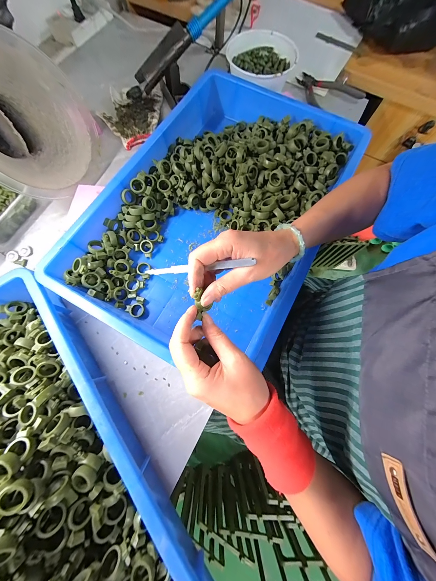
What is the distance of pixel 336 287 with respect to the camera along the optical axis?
0.294 m

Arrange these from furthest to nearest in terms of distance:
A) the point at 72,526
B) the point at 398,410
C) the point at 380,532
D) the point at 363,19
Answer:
1. the point at 363,19
2. the point at 72,526
3. the point at 380,532
4. the point at 398,410

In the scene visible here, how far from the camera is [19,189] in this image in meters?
0.347

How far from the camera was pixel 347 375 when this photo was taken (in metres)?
0.264

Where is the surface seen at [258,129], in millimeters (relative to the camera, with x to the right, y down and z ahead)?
(88, -346, 419)

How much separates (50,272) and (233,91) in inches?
20.99

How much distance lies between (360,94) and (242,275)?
0.690 m

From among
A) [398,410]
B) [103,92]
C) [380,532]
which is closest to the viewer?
[398,410]

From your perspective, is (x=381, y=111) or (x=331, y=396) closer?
(x=331, y=396)

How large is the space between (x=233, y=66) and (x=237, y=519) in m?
1.363

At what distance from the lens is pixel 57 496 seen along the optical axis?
219 millimetres

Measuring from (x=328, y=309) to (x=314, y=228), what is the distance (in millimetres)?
131

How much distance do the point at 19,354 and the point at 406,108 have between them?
1063 mm

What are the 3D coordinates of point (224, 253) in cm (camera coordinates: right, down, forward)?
(0.7, -4.1, 21.6)

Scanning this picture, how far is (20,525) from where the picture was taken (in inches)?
7.95

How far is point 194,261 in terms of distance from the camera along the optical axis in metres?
0.217

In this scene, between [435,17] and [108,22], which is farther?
[108,22]

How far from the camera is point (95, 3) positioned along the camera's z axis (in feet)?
1.887

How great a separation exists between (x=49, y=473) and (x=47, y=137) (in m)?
0.594

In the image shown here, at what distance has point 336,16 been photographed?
61.8cm

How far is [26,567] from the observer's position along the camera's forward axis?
196 mm

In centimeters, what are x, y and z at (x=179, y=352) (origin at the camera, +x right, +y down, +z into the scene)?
(-3.8, 6.2, 19.3)

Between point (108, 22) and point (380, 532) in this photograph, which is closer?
point (380, 532)
